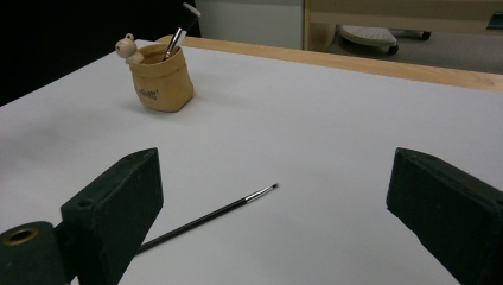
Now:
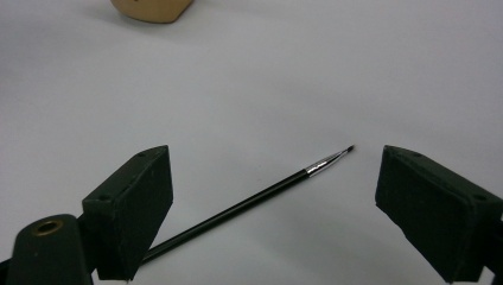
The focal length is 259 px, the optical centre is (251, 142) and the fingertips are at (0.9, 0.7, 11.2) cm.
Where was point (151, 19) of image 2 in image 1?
[163, 109]
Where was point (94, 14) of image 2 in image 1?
[128, 107]
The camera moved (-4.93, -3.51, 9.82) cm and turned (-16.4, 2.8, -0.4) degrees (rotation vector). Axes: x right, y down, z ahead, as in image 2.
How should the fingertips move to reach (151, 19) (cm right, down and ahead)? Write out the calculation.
Same point in image 1: (163, 109)
Lens distortion: small, but there's too little parallax to triangulate reliably
Depth ≈ 24.0 cm
Right of the camera = (x − centre x) × depth / focal length = (151 − 251) × 24.0 / 259 = -9.3 cm
Down from the camera = (y − centre y) × depth / focal length = (19 − 142) × 24.0 / 259 = -11.4 cm
Offset = (right, down, depth) − fingertips = (-9.3, -11.4, 24.0) − (0.9, 0.7, 11.2) = (-10.2, -12.1, 12.8) cm
If I closed now, would that point be between the fingertips? no
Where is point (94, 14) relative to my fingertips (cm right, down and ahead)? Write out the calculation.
Same point in image 1: (128, 107)
Lens distortion: small
Corrected for the turn = (128, 107) rotated by (16.4, -2.8, 0.4) degrees = (101, 23)
Disparity in y = 23 − 14 = 9 px, too small to triangulate
Depth ≈ 26.4 cm
Right of the camera ≈ -16.2 cm
Down from the camera ≈ -13.1 cm
Offset = (right, down, depth) − fingertips = (-16.2, -13.1, 26.4) − (0.9, 0.7, 11.2) = (-17.1, -13.8, 15.2) cm
If I closed now, would that point be between the fingertips? no
